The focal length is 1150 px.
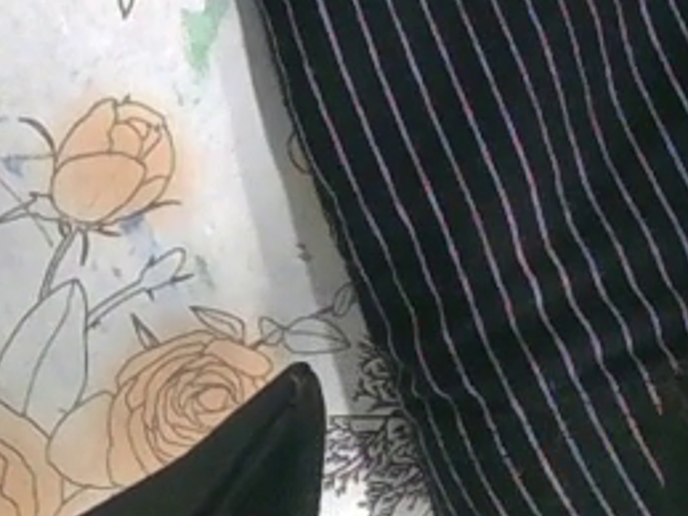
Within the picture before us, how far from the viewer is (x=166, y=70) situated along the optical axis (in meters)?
0.168

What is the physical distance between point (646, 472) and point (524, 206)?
0.159ft

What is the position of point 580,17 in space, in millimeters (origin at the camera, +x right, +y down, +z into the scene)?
(39, -39, 181)

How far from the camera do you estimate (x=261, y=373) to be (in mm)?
183

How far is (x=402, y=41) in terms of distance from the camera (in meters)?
0.174

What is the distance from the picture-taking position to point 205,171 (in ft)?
0.568

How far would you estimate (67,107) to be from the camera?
162mm

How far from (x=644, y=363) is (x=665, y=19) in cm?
5.7

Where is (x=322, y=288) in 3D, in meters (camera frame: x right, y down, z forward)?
(-0.003, 0.005, 0.186)

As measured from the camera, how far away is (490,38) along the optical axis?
0.177m

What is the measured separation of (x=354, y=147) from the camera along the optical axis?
17.6 cm

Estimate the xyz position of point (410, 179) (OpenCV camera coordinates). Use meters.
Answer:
(0.011, -0.012, 0.177)

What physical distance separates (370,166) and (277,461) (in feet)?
0.230

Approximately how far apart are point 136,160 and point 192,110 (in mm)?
11

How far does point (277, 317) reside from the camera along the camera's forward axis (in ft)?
0.599

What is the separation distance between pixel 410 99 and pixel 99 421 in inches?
2.58

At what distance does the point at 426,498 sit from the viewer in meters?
0.202

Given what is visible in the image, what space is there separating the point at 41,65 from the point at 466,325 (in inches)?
2.85
